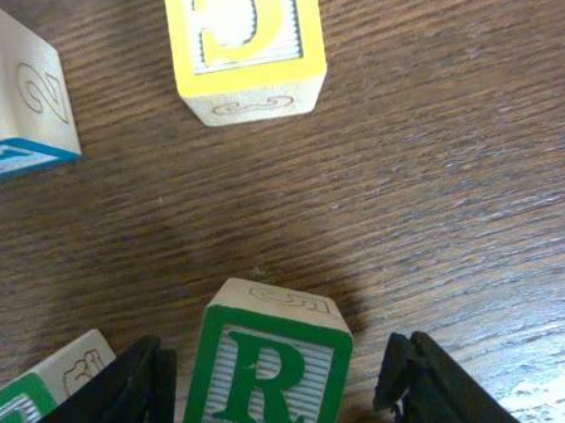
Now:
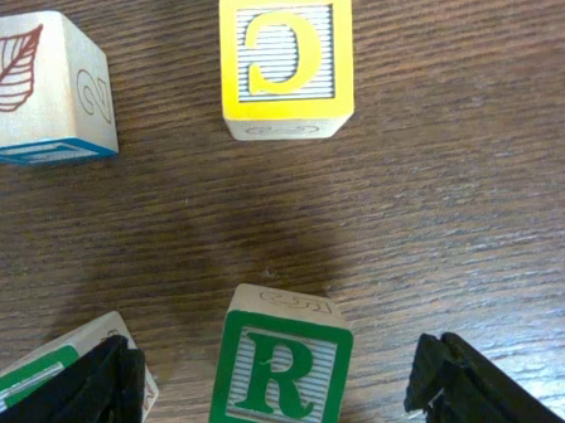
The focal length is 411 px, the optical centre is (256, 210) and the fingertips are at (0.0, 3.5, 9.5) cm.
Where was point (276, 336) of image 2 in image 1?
[262, 337]
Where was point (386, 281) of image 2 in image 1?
[392, 265]
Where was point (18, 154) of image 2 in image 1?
out of view
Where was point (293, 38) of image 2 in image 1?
out of view
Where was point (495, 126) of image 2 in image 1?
[495, 78]
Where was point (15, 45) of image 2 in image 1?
out of view
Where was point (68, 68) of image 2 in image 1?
[2, 61]
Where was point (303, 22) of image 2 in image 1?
out of view
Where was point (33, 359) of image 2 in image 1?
out of view
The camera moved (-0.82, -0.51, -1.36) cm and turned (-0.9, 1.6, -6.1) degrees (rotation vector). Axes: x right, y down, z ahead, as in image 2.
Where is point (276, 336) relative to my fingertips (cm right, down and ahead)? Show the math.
Match in image 1: (262, 337)
Lens distortion: small
Without the rotation = (262, 337) rotated by (0.9, -1.6, 6.1) degrees = (237, 329)
Disparity in x = 237 - 276 = -39 px
Pixels from centre = 237 - 256 = -19 px
Depth = (focal length * move right - pixels from centre * move ahead) / disparity = (411 * (-0.82) - (-19) * (-1.36)) / (-39) = (-337.02 - 25.84) / (-39) = -362.86 / (-39) = 9.3 cm
Right of the camera = (x - centre x) * depth / focal length = (276 - 256) * 9.3 / 411 = 0.5 cm
Down from the camera = (y - centre y) * depth / focal length = (336 - 210) * 9.3 / 411 = 2.9 cm
From the fingertips = (right, down, depth) - fingertips = (0.5, 2.9, 9.3) - (0.0, 3.5, 9.5) = (0.5, -0.6, -0.2) cm
Would the fingertips close on that exact spot? yes
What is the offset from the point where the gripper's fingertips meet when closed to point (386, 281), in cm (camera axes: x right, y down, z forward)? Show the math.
Match in image 1: (392, 265)
Lens distortion: small
Without the rotation = (392, 265) rotated by (0.9, -1.6, 6.1) degrees = (373, 271)
Disparity in x = 373 - 386 = -13 px
Pixels from centre = 373 - 256 = 117 px
Depth = (focal length * move right - pixels from centre * move ahead) / disparity = (411 * (-0.82) - 117 * (-1.36)) / (-13) = (-337.02 - (-159.12)) / (-13) = -177.9 / (-13) = 13.7 cm
Right of the camera = (x - centre x) * depth / focal length = (386 - 256) * 13.7 / 411 = 4.3 cm
Down from the camera = (y - centre y) * depth / focal length = (281 - 210) * 13.7 / 411 = 2.4 cm
From the fingertips = (right, down, depth) - fingertips = (4.3, 2.4, 13.7) - (0.0, 3.5, 9.5) = (4.3, -1.1, 4.2) cm
Would the fingertips close on that exact spot? no
